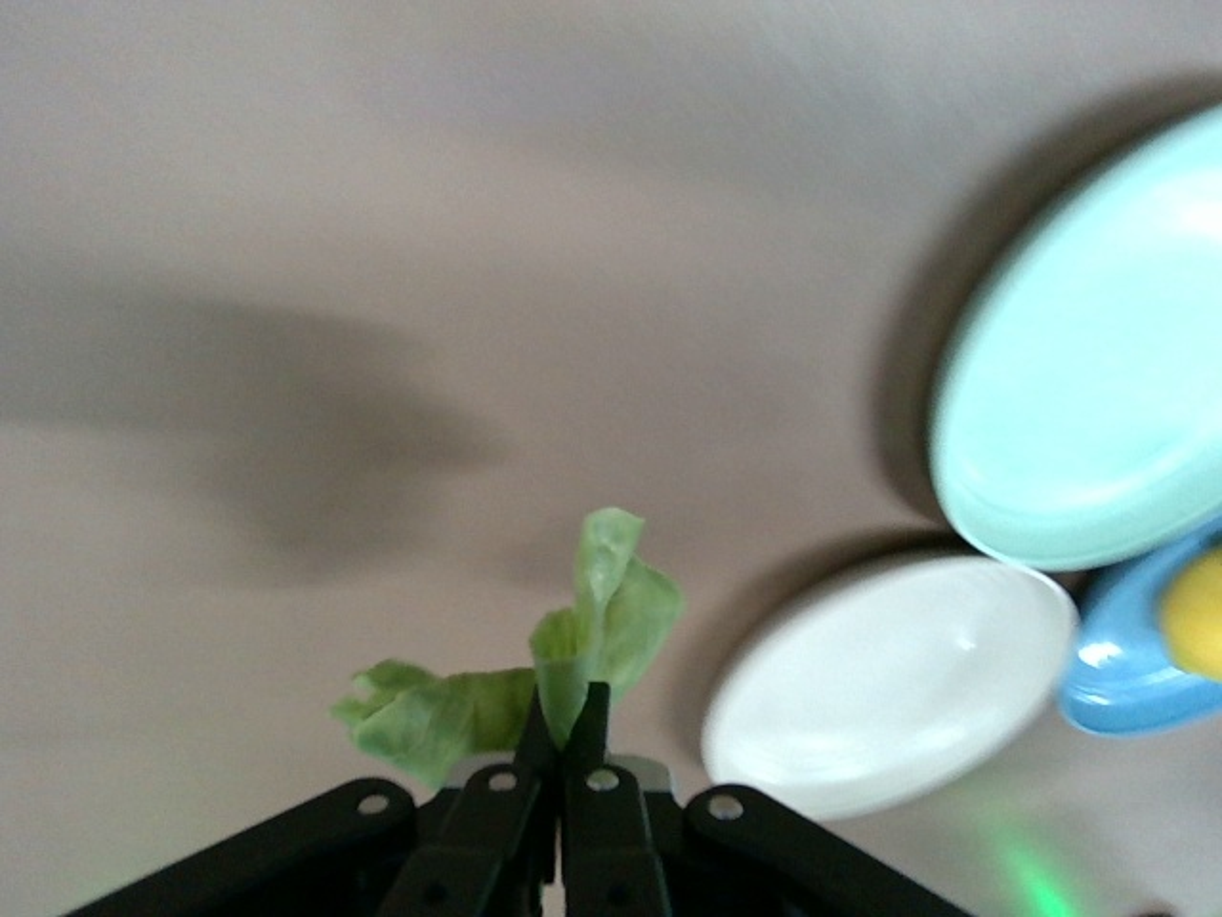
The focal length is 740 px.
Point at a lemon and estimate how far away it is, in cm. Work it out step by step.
Pixel: (1194, 597)
Edge pixels: (1191, 562), (1191, 671)
Span in the image = 671 - 562 = 109 px
True span ≈ 5.5 cm
Distance from the camera = focal length * true span / span in the image = 740 * 5.5 / 109 = 37.3 cm
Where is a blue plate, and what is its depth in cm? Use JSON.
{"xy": [1075, 421], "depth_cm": 30.3}
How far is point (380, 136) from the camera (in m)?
0.202
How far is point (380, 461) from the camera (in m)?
0.259
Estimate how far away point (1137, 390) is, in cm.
30.0
